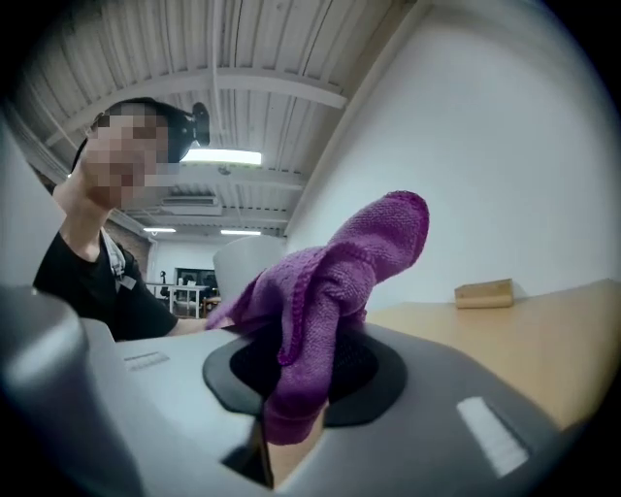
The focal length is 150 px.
Q: The mug located at (243,259) and pixel (175,225): distance? (Unit: feet) Round it.
A: 19 ft
Q: Camera-wise, pixel (302,162) or pixel (263,204), which is closer?
A: Pixel (302,162)
Q: I'm wondering how far pixel (430,146) is from pixel (200,268). (Unit: feet) Round it.
A: 18 ft
Q: Guess how far pixel (430,146) is from the lens. (Unit: feet) Round it.
A: 2 ft
Q: How far does pixel (270,158) lie from the point of view of this shot? (Unit: feet) Round it.
A: 7 ft
Q: How far back from the lens is pixel (362,189)? (Unit: feet) Round it.
A: 4 ft
Q: I want to know how far pixel (175,225) is from the camera. (Unit: feet) Round it.
A: 13 ft
